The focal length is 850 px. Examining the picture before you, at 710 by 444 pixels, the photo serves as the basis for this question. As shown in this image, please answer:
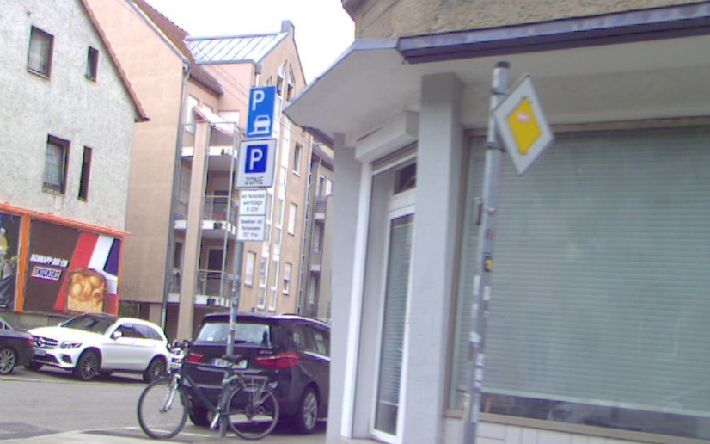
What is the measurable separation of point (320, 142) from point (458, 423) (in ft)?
12.9

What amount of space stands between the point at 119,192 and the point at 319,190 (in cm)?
2058

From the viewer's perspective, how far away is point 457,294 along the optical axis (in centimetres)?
659

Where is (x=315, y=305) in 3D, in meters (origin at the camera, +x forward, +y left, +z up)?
(44.63, 2.13, -4.23)

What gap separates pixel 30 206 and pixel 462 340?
65.0 ft

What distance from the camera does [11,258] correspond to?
22905mm

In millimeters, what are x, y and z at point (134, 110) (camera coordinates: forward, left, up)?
(27388, 7058, 3383)

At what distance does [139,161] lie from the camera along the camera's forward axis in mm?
33022

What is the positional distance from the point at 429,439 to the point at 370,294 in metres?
2.00

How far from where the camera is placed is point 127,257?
3253 cm

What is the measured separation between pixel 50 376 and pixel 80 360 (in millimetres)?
794

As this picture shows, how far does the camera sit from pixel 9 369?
18.0 metres

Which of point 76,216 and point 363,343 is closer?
point 363,343

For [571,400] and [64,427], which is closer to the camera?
[571,400]

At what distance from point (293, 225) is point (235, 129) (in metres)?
8.76

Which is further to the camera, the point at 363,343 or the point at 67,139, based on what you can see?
the point at 67,139

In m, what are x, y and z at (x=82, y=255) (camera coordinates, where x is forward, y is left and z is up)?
(25.20, 8.16, -0.95)

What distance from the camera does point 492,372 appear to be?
21.0 feet

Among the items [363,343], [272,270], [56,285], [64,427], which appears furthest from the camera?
[272,270]

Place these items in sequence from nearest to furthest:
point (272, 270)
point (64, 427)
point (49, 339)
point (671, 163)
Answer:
point (671, 163)
point (64, 427)
point (49, 339)
point (272, 270)

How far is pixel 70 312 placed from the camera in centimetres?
2467

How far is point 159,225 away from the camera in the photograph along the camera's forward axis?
3215 centimetres

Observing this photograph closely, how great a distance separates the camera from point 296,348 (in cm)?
1128
